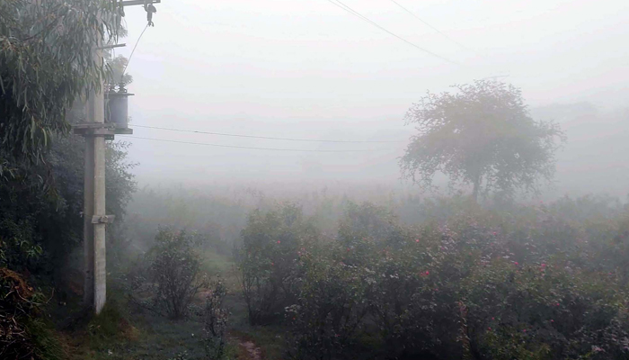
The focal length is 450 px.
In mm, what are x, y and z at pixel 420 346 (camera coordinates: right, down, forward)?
(1665, 2606, 7004)

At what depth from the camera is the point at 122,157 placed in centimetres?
1481

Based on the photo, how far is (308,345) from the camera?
6.75 m

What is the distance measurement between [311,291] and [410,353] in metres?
1.98

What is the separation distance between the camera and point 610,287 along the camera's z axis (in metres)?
6.51

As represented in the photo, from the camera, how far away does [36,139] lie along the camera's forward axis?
5.50m

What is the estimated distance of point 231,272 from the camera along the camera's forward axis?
12.6 m

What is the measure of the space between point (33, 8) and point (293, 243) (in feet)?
20.0

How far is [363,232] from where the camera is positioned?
396 inches

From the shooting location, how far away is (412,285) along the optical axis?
700 centimetres

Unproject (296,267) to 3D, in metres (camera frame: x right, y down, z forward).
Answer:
(-0.35, 1.74, 8.88)

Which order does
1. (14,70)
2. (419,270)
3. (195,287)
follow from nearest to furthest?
1. (14,70)
2. (419,270)
3. (195,287)

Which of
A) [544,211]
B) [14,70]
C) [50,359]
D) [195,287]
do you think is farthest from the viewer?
[544,211]

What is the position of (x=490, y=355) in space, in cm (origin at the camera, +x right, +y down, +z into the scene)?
(226, 226, 576)

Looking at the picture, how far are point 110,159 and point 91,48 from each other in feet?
24.7

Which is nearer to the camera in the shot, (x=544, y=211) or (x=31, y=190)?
(x=31, y=190)

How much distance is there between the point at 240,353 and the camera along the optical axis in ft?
25.1

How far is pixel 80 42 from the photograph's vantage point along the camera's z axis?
5.84 meters

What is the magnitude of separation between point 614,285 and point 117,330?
7.84 meters

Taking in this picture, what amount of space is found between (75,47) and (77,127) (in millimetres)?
2064

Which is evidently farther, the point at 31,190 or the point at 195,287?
the point at 195,287

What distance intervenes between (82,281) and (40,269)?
2.34 meters

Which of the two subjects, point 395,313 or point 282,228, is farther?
point 282,228
